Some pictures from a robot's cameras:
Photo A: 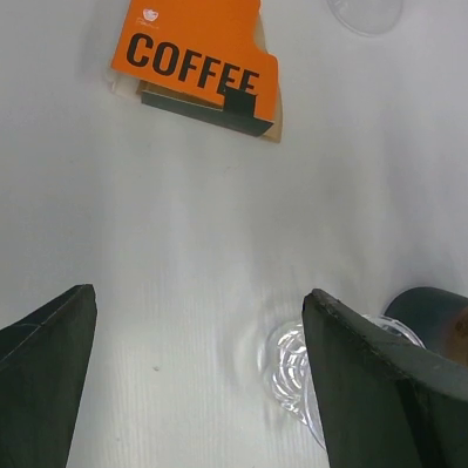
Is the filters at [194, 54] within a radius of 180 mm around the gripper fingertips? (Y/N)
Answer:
N
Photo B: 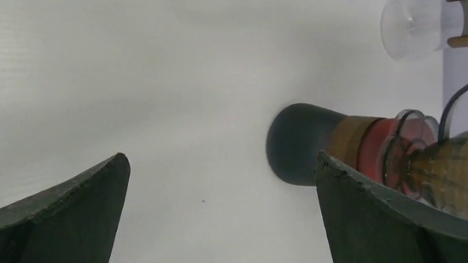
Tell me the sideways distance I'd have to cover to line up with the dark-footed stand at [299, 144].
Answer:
Right: 71 mm
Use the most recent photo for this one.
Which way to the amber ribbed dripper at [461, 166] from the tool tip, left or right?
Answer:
Right
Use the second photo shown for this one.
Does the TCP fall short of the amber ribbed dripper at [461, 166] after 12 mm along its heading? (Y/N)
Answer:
Y
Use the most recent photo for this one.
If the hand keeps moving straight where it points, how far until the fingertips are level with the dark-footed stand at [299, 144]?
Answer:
About 108 mm
